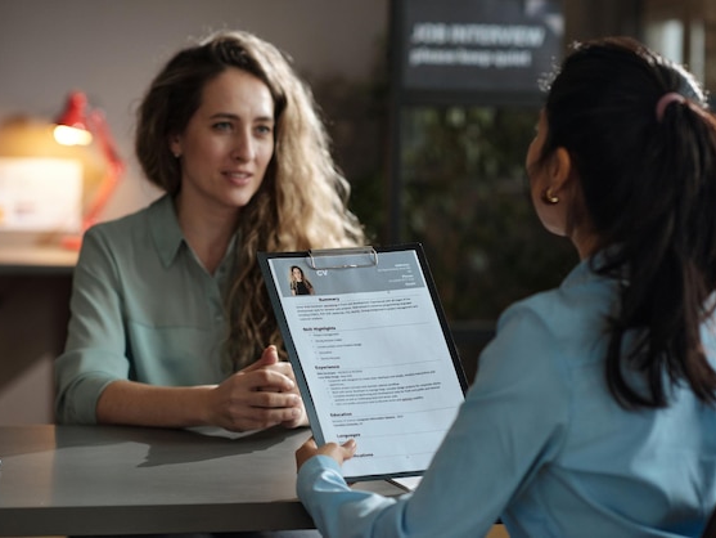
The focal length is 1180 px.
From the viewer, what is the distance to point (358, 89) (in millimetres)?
5516

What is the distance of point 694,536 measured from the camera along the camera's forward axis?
119 centimetres

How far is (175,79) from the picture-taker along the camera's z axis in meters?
2.20

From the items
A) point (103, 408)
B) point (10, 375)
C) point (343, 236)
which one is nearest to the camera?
point (103, 408)

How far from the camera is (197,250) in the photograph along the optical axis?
217 centimetres

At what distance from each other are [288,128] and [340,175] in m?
0.27

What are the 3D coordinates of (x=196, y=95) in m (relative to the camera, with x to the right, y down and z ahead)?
(-0.30, -0.32, 2.19)

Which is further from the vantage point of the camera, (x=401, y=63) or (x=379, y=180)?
(x=379, y=180)

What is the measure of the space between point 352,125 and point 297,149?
3.32 meters

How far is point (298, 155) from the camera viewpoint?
7.46 ft

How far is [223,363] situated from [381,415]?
2.16 feet

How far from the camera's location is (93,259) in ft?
6.85

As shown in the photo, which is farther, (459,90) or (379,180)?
(379,180)

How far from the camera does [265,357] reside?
5.41 ft

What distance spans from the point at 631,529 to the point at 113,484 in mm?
609

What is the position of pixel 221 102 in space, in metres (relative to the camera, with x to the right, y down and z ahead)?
(-0.25, -0.31, 2.17)

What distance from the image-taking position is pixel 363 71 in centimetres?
559

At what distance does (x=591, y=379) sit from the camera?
3.61 feet

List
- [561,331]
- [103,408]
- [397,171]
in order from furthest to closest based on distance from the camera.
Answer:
[397,171]
[103,408]
[561,331]

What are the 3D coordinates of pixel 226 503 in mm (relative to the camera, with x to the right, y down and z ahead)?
(-146, 262, 1313)

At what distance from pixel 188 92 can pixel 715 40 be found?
9.16 ft

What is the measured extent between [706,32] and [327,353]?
3.53 metres

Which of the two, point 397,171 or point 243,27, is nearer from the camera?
point 397,171
